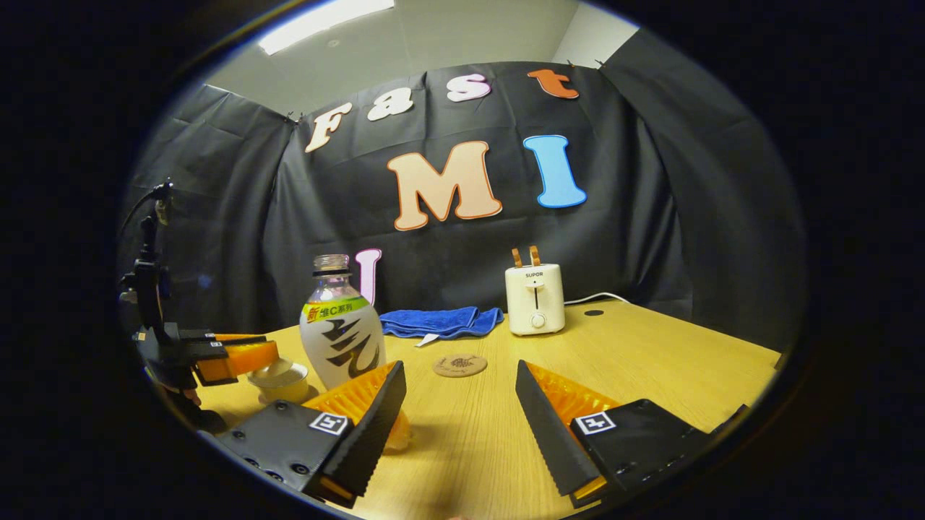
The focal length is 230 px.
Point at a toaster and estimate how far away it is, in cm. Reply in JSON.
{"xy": [535, 300], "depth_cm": 46.8}
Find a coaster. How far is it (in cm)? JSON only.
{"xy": [459, 365], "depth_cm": 37.8}
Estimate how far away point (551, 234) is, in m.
0.692
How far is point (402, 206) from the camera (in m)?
0.800
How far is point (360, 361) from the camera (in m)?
0.136
